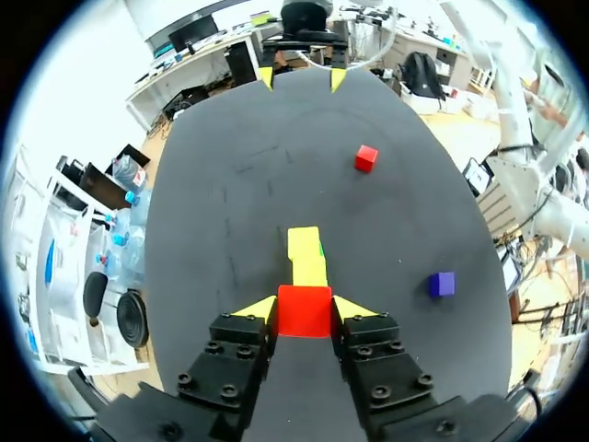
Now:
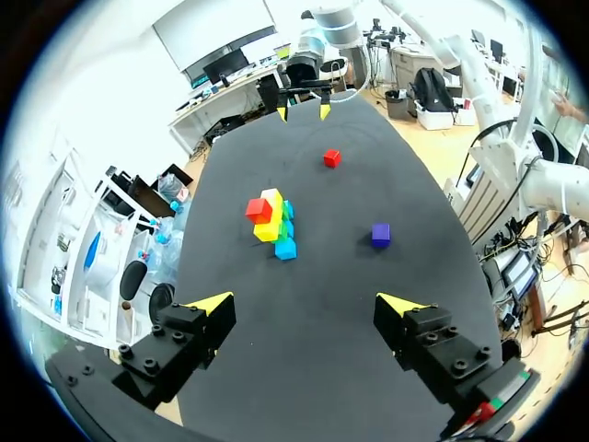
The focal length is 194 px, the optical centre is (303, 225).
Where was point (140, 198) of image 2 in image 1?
[93, 189]
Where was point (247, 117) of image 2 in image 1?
[210, 88]
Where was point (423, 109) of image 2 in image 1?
[410, 92]
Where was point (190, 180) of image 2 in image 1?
[147, 161]
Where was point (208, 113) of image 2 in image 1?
[169, 84]
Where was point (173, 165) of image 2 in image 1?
[128, 145]
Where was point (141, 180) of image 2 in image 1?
[94, 167]
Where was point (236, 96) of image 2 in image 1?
[201, 65]
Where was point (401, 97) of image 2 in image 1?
[387, 76]
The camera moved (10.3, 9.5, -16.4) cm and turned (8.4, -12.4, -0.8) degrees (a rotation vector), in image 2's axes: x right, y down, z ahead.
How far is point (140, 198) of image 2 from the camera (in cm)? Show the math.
In image 1: (93, 189)
Lens distortion: too large to triangulate
Estimated depth: about 132.9 cm
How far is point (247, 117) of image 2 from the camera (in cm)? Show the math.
In image 1: (210, 88)
Lens distortion: too large to triangulate
Estimated depth: about 276.9 cm
